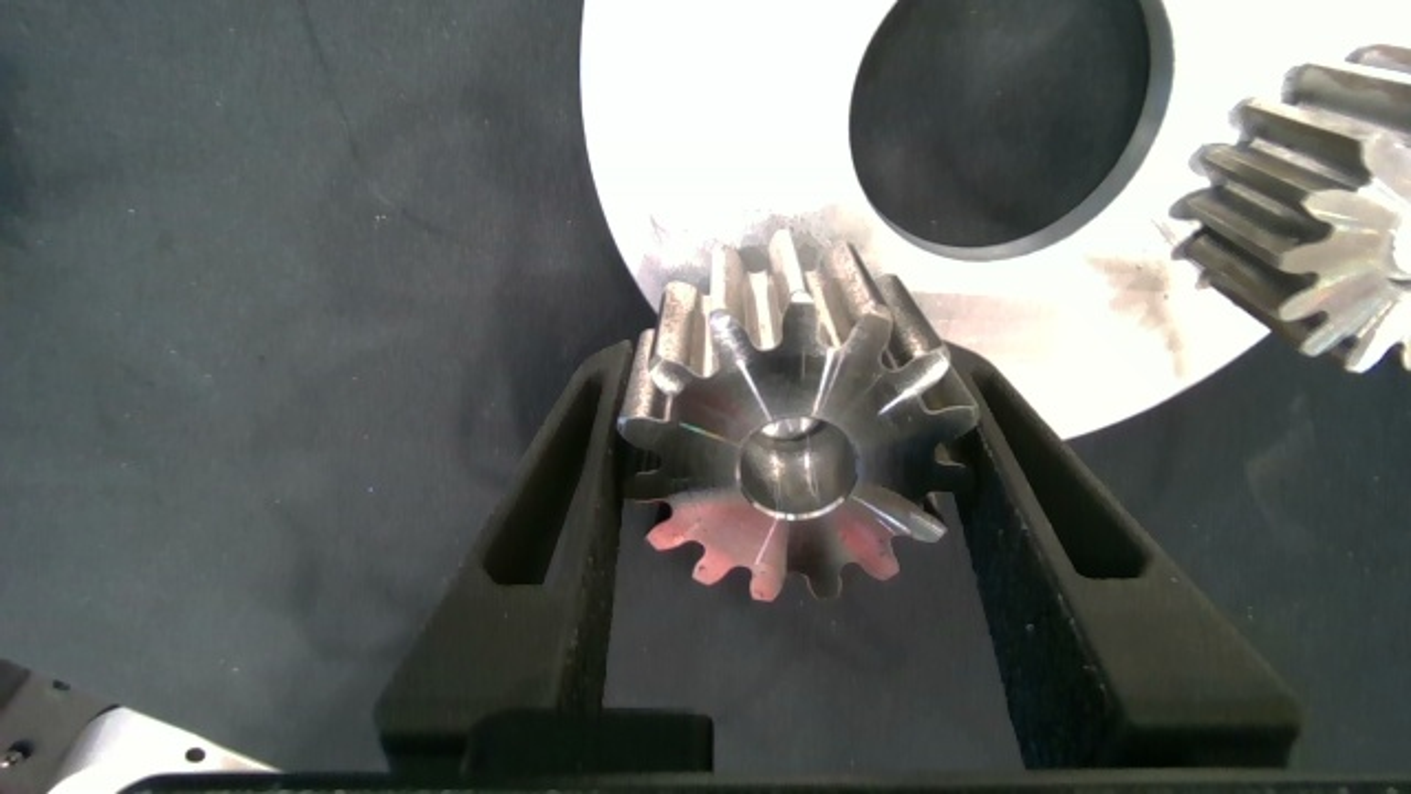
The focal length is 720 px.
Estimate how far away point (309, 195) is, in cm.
13.6
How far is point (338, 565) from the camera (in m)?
0.189
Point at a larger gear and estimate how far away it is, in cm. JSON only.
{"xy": [801, 404], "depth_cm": 9.4}
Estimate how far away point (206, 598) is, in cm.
19.8
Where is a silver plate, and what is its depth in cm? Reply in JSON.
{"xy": [717, 78], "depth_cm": 11.6}
